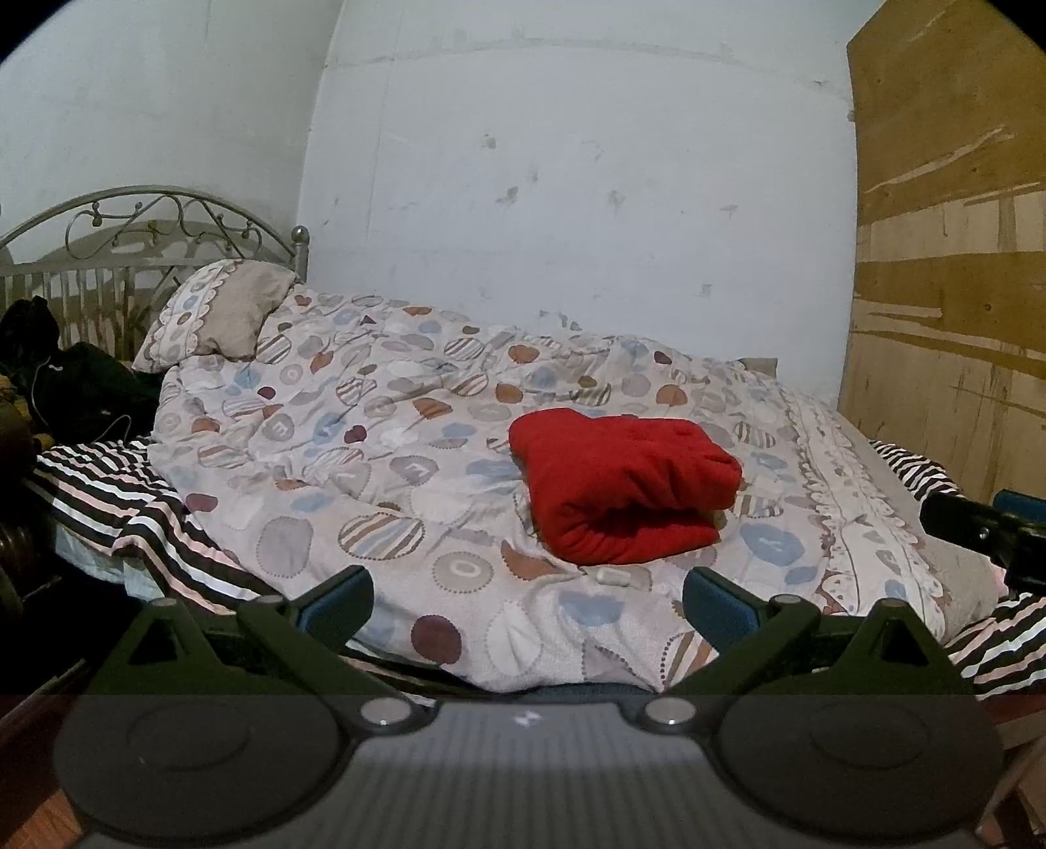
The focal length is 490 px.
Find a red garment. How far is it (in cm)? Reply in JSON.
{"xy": [620, 483], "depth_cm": 37.0}
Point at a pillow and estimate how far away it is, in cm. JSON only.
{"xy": [215, 313], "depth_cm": 82.2}
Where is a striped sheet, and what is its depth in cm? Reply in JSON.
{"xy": [131, 516], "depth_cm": 42.5}
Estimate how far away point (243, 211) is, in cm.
138.7
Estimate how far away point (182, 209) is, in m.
1.116
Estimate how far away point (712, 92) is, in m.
1.366
